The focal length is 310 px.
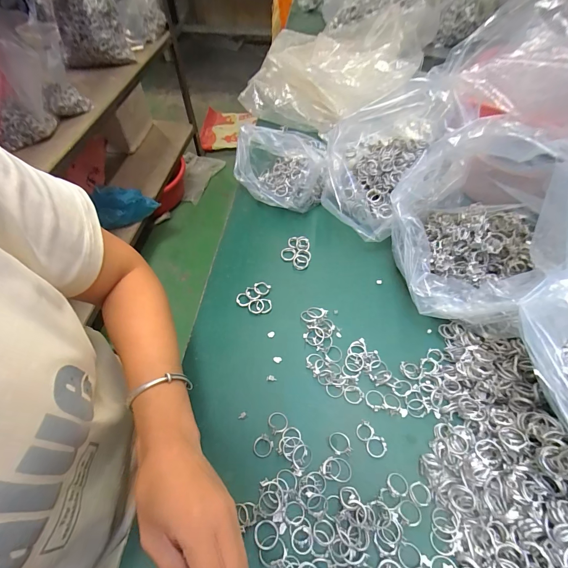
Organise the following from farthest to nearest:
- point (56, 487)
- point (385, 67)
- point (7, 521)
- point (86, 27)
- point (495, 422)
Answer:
point (86, 27) → point (385, 67) → point (495, 422) → point (56, 487) → point (7, 521)

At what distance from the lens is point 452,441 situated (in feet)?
0.999

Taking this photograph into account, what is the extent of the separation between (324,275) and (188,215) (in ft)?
3.862

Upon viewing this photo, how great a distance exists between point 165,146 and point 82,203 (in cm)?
135.4

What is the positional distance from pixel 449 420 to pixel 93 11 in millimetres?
1378

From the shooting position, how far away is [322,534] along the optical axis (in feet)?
0.861

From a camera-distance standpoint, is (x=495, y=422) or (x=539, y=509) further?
(x=495, y=422)

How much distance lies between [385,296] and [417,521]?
253 millimetres

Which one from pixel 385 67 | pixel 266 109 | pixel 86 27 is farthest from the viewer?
pixel 86 27

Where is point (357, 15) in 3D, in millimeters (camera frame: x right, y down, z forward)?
(176, -654, 817)

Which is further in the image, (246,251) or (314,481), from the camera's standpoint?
(246,251)

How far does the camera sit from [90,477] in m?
0.227

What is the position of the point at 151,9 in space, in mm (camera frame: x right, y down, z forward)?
(-466, -943, 1113)

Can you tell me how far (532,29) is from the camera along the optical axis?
1.775 ft

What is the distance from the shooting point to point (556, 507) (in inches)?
9.44

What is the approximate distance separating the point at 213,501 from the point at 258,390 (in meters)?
0.157

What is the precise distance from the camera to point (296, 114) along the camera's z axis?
0.629 m

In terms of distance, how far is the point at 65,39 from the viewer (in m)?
1.023

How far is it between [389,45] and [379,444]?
2.730 ft

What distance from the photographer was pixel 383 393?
13.54 inches

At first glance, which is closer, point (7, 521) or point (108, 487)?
point (7, 521)

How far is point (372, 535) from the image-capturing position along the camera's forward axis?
0.264 m

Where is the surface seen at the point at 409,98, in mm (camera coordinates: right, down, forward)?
(170, -251, 451)
